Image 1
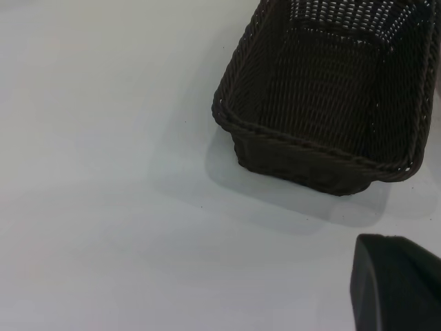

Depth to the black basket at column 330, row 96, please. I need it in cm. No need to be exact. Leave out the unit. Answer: 54
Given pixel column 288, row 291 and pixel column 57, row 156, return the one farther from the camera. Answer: pixel column 57, row 156
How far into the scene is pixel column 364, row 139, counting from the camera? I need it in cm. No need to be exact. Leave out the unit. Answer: 51
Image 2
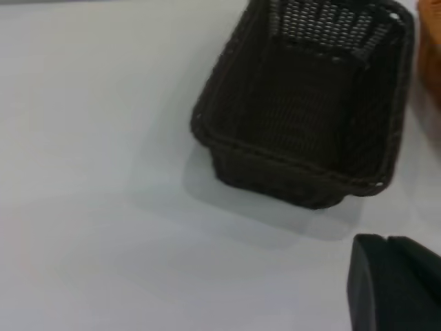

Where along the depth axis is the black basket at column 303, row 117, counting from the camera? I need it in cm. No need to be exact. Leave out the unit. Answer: 55
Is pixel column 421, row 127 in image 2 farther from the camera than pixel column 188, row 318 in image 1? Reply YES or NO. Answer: YES
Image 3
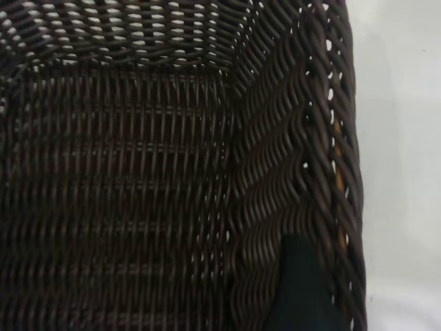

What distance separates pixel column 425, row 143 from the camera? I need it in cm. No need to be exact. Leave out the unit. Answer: 26
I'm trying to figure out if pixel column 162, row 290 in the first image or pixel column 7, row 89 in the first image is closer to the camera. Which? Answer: pixel column 162, row 290 in the first image
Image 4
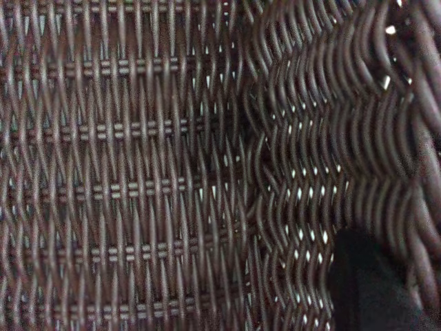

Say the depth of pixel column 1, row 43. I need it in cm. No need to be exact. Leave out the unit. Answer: 19
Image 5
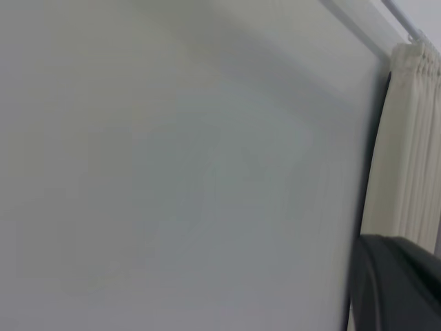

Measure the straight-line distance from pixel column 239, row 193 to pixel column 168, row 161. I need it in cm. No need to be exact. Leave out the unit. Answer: 18
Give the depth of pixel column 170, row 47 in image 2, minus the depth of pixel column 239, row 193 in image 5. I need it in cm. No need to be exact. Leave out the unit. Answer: -19
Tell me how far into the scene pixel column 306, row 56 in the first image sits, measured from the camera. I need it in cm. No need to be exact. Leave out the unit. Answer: 58
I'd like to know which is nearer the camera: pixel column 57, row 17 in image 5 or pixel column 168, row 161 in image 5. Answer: pixel column 57, row 17 in image 5
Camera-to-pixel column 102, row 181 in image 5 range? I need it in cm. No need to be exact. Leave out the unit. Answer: 63
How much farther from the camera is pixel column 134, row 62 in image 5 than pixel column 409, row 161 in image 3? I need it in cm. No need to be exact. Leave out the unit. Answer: 39
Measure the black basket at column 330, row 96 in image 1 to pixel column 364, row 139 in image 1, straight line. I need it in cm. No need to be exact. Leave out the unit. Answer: 7
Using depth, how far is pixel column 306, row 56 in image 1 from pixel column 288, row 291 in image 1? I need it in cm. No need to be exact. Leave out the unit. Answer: 32
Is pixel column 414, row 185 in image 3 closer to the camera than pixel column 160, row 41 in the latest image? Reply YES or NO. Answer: YES
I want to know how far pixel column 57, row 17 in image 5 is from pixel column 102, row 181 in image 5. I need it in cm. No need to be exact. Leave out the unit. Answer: 23
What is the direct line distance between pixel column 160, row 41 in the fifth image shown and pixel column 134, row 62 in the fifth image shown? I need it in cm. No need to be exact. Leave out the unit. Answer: 6
